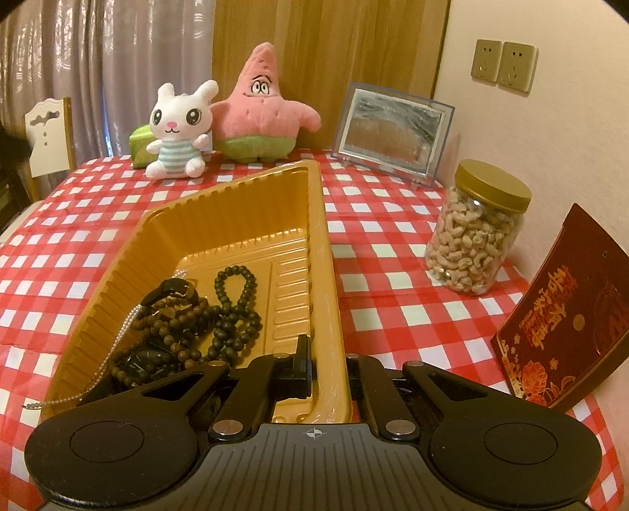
[INFO] point (214, 63) z distance from camera: 47.5 cm
[INFO] point (496, 265) vs point (284, 24) closest: point (496, 265)
[INFO] point (327, 80)-point (475, 175) closer to camera: point (475, 175)
[INFO] point (238, 324) z distance from camera: 21.5 cm
[INFO] viewer distance to point (424, 168): 51.1 cm
[INFO] Distance (point (284, 24), point (424, 168)): 41.4 cm
[INFO] spatial distance point (496, 265) to point (214, 63): 62.7 cm
[INFO] point (327, 80) ↔ point (238, 324) distance: 55.4 cm
